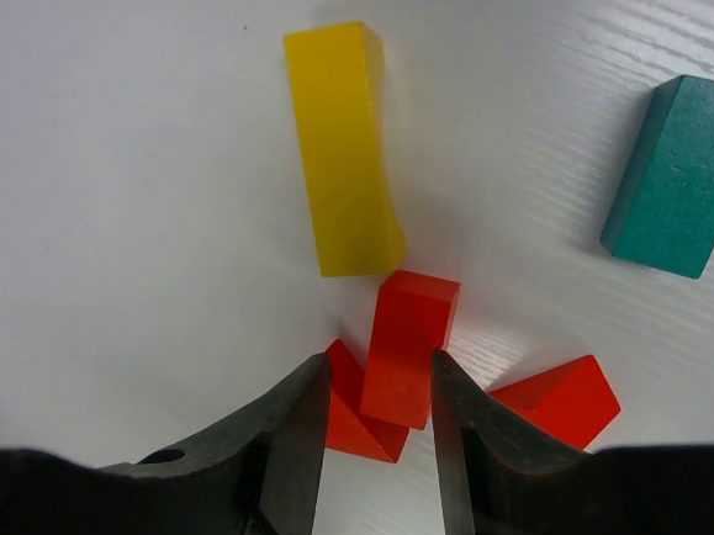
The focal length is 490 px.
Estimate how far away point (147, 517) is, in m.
0.047
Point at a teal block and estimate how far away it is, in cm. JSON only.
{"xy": [705, 128], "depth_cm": 12.4}
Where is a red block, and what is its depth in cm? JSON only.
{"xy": [414, 307], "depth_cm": 15.8}
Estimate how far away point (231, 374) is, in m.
0.215
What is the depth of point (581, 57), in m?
0.148
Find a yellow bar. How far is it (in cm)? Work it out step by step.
Location: (336, 62)
Edge pixels: (330, 28), (367, 274)
Apparent span = √((367 - 330)² + (274 - 28)²) = 249 px
Real span ≈ 7.3 cm
Distance = focal length × real span / apparent span = 490 × 7.3 / 249 = 14.4 cm
